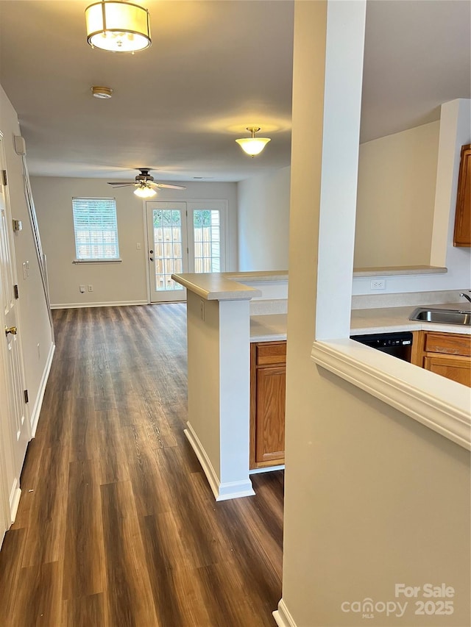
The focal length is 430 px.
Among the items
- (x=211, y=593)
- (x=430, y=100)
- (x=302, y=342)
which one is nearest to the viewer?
(x=302, y=342)

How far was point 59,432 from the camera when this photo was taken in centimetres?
320

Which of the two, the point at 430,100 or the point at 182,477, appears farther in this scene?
the point at 430,100

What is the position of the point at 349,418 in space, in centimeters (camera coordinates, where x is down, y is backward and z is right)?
(28, -116, 30)

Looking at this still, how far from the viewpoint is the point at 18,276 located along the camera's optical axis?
299cm

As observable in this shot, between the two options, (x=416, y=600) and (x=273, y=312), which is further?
(x=273, y=312)

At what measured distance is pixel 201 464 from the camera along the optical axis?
2740mm

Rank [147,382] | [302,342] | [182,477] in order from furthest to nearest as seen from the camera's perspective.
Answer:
[147,382]
[182,477]
[302,342]

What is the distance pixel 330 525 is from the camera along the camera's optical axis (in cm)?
129

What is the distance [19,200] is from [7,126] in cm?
59

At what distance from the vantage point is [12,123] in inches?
126

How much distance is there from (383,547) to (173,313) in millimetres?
6622

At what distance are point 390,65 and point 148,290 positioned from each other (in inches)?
258

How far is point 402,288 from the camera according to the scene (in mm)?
3279

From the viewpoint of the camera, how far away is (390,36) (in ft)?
6.95

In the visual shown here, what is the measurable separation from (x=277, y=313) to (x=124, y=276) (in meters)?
5.88

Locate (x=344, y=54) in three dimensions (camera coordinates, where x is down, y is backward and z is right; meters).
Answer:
(-0.70, -1.18, 0.29)

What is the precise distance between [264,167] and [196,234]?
254 cm

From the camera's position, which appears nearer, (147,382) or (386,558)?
(386,558)

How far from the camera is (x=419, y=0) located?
1.80 m

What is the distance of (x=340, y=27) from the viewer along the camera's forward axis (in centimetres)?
117

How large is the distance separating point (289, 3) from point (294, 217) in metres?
1.06

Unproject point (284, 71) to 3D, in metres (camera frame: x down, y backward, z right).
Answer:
(-1.44, -2.58, 0.29)
